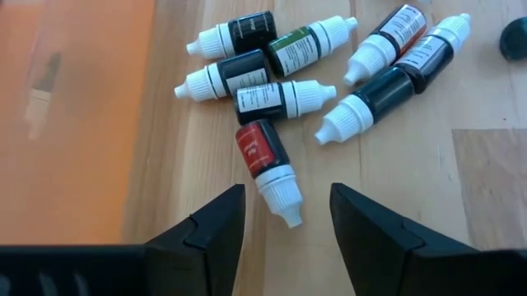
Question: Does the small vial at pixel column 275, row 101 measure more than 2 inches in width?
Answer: no

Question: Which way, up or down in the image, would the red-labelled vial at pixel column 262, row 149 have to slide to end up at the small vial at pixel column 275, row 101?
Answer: up

